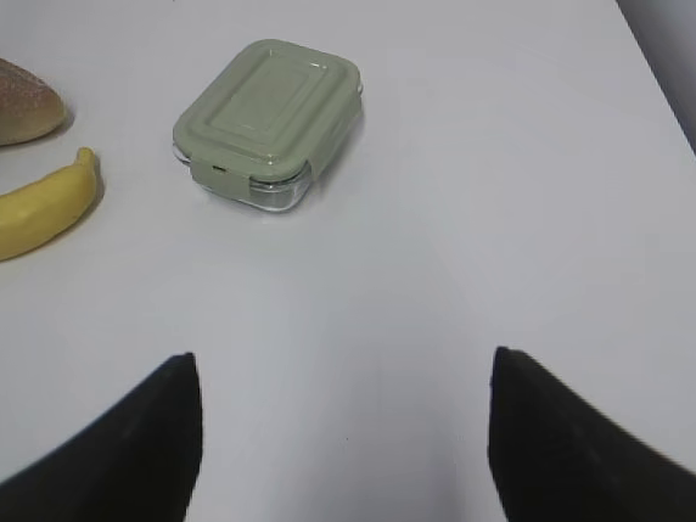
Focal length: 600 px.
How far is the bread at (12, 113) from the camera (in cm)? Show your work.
Physical span ≈ 5.9 cm
Opposite edges: (12, 65), (12, 142)
Span in the image = 142 − 65 = 77 px
Depth = focal length × physical span ÷ span in the image = 600 × 5.9 ÷ 77 = 46.0 cm
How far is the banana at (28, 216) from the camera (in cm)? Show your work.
Physical span ≈ 3.9 cm
Opposite edges: (16, 190), (42, 244)
Span in the image = √((42 − 16)² + (244 − 190)²) = 60 px
Depth = focal length × physical span ÷ span in the image = 600 × 3.9 ÷ 60 = 39.0 cm
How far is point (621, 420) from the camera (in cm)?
34.6
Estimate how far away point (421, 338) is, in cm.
37.8
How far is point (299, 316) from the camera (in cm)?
38.8
